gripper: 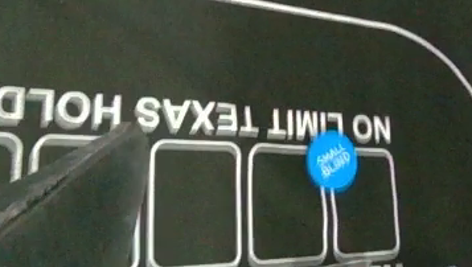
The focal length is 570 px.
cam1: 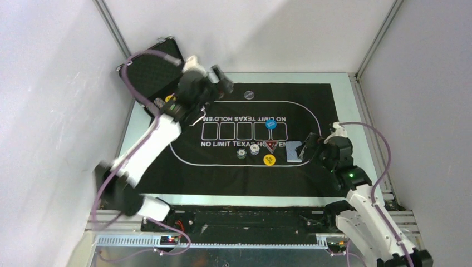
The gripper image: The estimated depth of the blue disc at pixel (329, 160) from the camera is forty-nine centimetres.
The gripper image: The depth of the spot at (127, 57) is forty-four centimetres.
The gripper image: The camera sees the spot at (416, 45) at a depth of fifty-seven centimetres.
